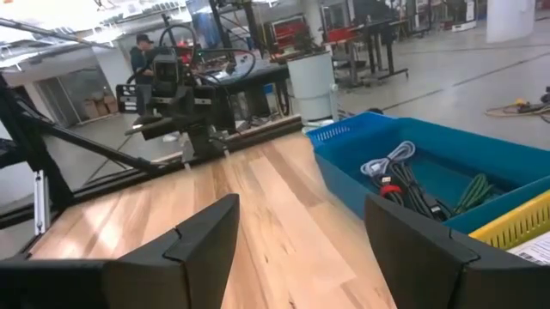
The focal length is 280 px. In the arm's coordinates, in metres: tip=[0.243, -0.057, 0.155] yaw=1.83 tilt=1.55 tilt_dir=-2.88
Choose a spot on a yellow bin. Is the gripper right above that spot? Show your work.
Yellow bin: at (524, 223)
Spot straight below the gripper: below the image
Error right in the image ≈ 0.187 m
Error up in the image ≈ 0.112 m
Image right, in the arm's axes = (cos(yaw), sin(yaw)) = (cos(1.83), sin(1.83)) = (-0.256, 0.967)
Image up, in the arm's axes = (-sin(yaw), cos(yaw)) = (-0.967, -0.256)
Move = error right * image right + error up * image up = 0.187 * (-0.256, 0.967) + 0.112 * (-0.967, -0.256) = (-0.156, 0.152) m
New position = tip + move = (0.243, -0.057) + (-0.156, 0.152) = (0.087, 0.095) m
Length of the move = sqrt((-0.156)^2 + 0.152^2) = 0.218 m
Lined up (within 0.02 m)? 0.218 >= 0.02, so no
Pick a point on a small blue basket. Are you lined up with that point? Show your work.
Small blue basket: at (457, 154)
Spot straight below the gripper: below the image
Error right in the image ≈ 0.227 m
Error up in the image ≈ 0.279 m
Image right, in the arm's axes = (cos(yaw), sin(yaw)) = (cos(1.83), sin(1.83)) = (-0.256, 0.967)
Image up, in the arm's axes = (-sin(yaw), cos(yaw)) = (-0.967, -0.256)
Move = error right * image right + error up * image up = 0.227 * (-0.256, 0.967) + 0.279 * (-0.967, -0.256) = (-0.328, 0.148) m
New position = tip + move = (0.243, -0.057) + (-0.328, 0.148) = (-0.085, 0.091) m
Length of the move = sqrt((-0.328)^2 + 0.148^2) = 0.360 m
Lined up (within 0.02 m)? 0.360 >= 0.02, so no
